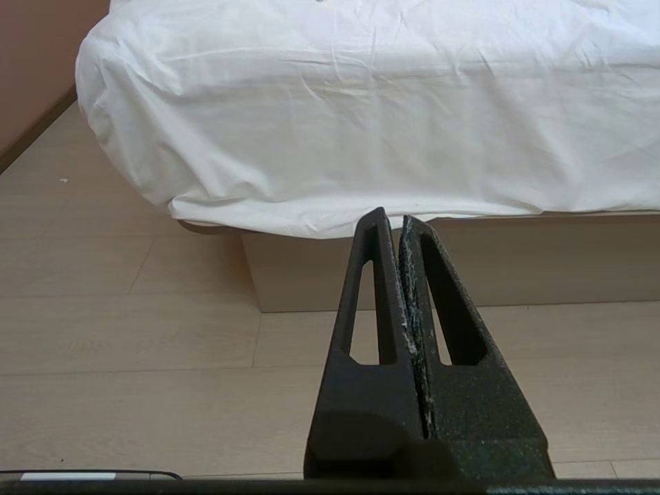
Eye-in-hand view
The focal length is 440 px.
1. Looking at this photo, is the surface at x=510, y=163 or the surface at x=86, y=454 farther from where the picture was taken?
surface at x=86, y=454
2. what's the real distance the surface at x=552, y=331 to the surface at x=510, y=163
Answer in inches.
17.0
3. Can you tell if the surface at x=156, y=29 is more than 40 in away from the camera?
no
